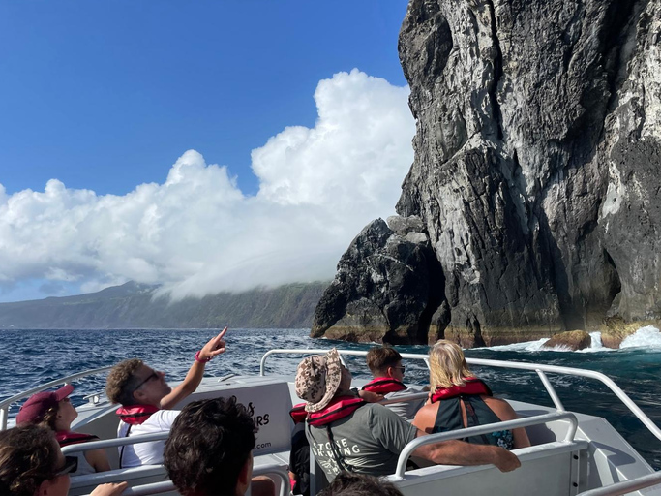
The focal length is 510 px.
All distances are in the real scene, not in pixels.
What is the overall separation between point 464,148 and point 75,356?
27627 mm

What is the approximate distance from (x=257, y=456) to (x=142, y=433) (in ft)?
6.75

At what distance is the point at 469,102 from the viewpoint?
3551 centimetres

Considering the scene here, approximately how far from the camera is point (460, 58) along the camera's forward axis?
36.6m

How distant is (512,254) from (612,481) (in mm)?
32773

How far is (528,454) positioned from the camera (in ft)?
10.4

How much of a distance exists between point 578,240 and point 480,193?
6.80 metres

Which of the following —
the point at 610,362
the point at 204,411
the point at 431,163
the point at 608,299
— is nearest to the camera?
the point at 204,411

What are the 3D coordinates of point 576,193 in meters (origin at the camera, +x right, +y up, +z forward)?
(15.61, 3.47, 32.76)

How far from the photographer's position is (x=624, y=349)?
83.6ft

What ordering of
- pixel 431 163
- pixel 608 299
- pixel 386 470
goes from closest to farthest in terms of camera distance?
pixel 386 470, pixel 608 299, pixel 431 163

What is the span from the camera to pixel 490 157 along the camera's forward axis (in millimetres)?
34457

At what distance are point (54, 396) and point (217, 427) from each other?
5.73ft

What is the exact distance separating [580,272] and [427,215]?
1194 cm

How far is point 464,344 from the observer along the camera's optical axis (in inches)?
1419

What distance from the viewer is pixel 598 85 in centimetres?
3054

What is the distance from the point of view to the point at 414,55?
4129 cm

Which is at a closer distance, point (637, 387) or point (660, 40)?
point (637, 387)

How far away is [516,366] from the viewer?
435 cm

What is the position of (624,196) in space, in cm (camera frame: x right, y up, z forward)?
(1693, 298, 2971)

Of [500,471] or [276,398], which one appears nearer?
[500,471]

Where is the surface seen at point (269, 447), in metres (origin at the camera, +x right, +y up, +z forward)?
(-0.62, -2.01, 5.19)
